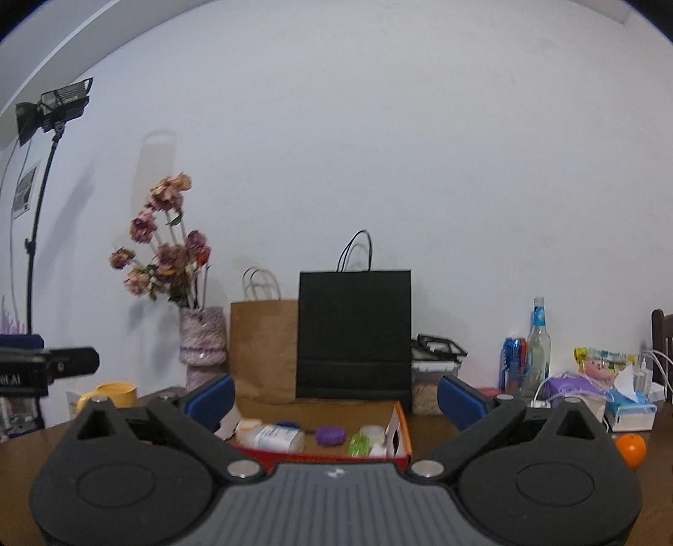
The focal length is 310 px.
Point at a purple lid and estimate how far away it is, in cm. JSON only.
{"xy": [330, 437], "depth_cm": 50.8}
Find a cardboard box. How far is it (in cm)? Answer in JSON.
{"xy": [311, 414], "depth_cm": 56.3}
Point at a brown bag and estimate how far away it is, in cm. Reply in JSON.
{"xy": [263, 344], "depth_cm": 75.7}
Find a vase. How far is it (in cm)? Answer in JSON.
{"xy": [202, 326], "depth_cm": 73.7}
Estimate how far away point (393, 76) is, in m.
0.774
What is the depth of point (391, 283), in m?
0.661
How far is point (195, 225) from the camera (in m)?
0.875
